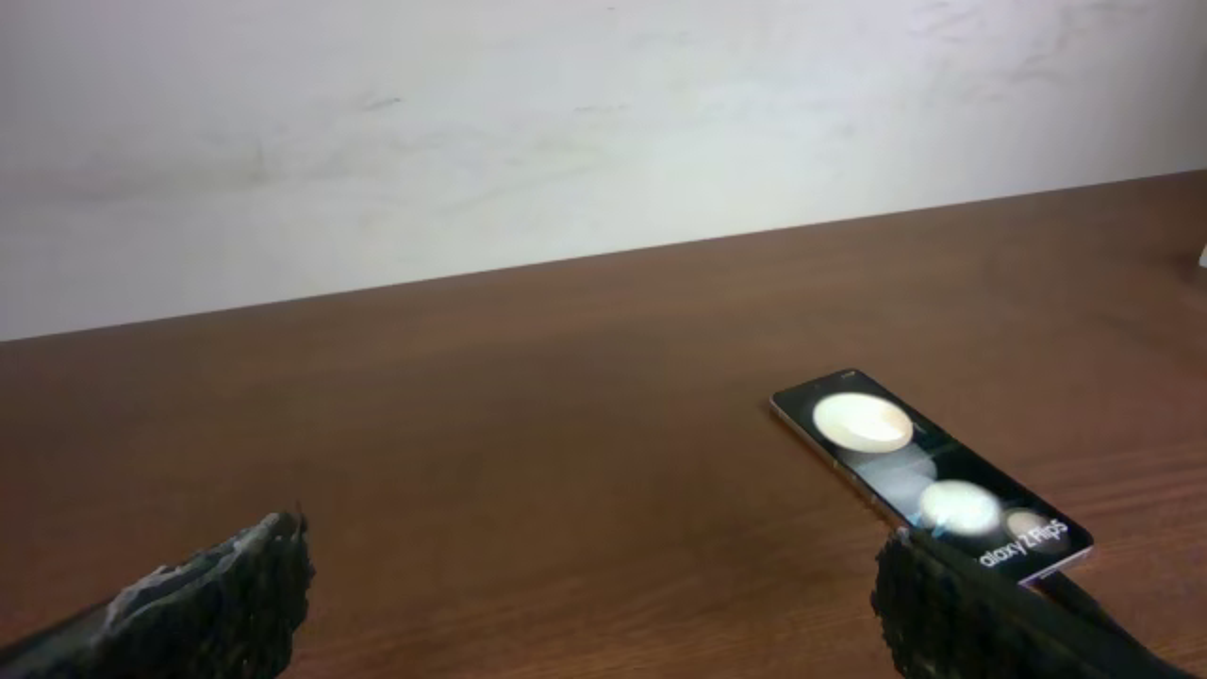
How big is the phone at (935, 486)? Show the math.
Actual size ≈ 16.6 cm
Edges: (795, 387), (1055, 571)
Apparent size = √((1055 - 795)² + (571 - 387)²) = 319 px
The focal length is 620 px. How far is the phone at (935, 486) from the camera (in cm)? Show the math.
Distance from the camera = focal length · actual size / apparent size = 620 · 16.6 / 319 = 32.3 cm
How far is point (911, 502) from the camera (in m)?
0.31
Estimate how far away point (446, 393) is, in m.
0.44
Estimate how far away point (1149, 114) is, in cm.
67.8
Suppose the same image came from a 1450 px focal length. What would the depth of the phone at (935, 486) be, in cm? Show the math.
Distance from the camera = focal length · actual size / apparent size = 1450 · 16.6 / 319 = 75.5 cm
